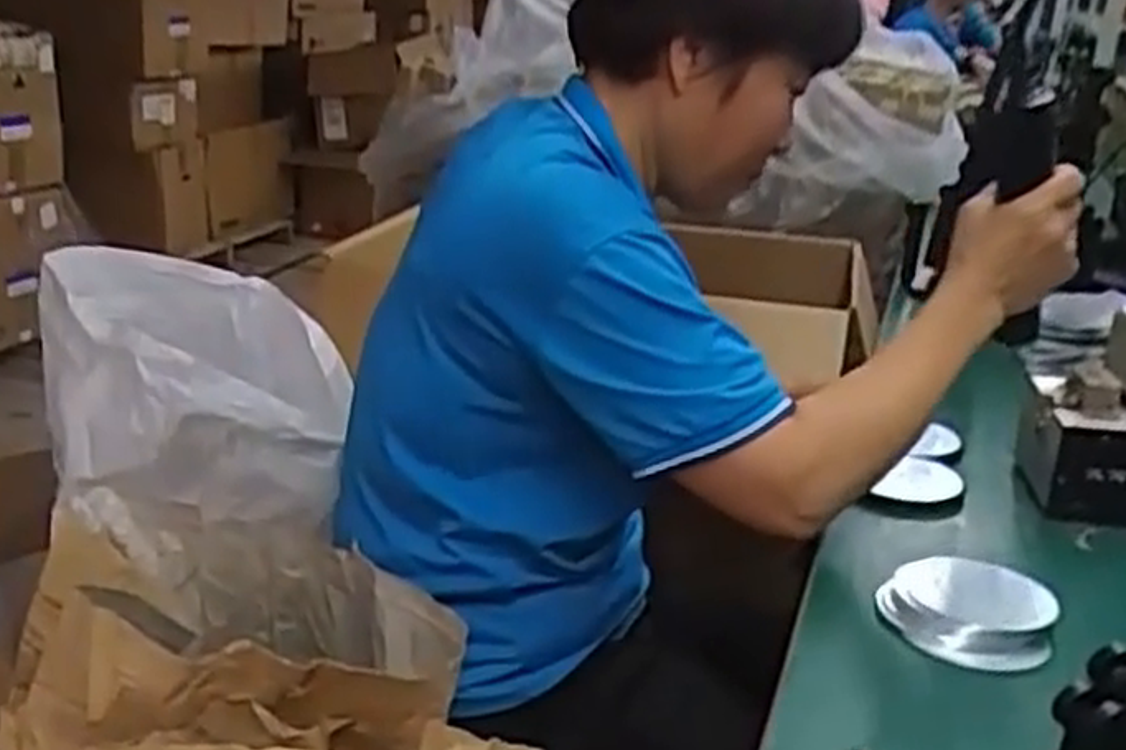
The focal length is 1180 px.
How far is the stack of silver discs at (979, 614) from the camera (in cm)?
79.3
